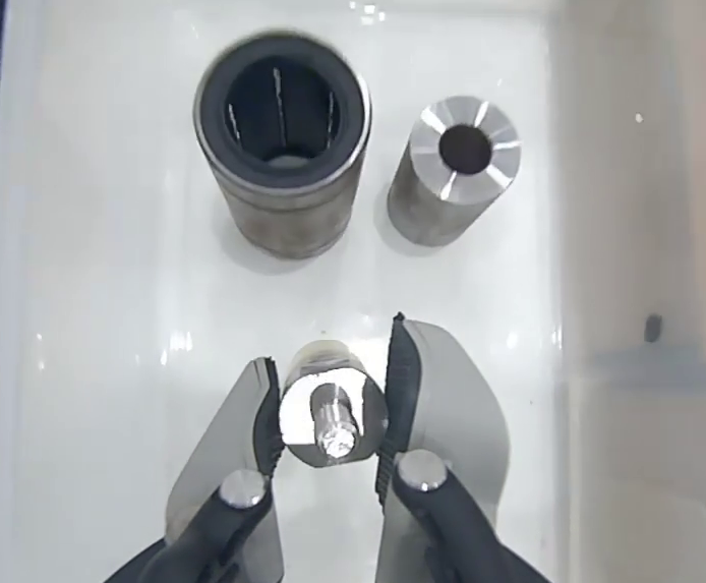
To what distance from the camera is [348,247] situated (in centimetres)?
21.5

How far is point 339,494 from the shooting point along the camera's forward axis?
0.644ft

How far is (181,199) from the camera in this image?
0.212 m

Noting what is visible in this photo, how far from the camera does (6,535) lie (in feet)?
0.311

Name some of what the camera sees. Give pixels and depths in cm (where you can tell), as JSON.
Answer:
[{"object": "dark linear bearing", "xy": [282, 147], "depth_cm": 20.1}, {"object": "silver collet", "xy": [456, 177], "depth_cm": 16.8}, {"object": "small silver threaded stud", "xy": [326, 433]}]

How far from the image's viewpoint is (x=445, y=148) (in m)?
0.174

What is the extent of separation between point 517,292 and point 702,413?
0.093 m

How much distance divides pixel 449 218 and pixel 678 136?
7.6 centimetres

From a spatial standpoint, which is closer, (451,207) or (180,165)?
(451,207)

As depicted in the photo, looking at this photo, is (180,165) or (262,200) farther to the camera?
(180,165)

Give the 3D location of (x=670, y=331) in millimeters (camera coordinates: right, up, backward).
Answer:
(101, -12, -152)

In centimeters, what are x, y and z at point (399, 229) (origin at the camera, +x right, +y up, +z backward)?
(1.8, 2.6, -21.5)

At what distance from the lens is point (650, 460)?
0.511 ft

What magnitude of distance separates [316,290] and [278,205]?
66mm

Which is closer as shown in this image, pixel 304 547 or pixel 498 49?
pixel 304 547

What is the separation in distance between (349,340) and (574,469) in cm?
11.3

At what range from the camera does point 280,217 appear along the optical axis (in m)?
0.159

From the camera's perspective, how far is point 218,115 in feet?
0.481
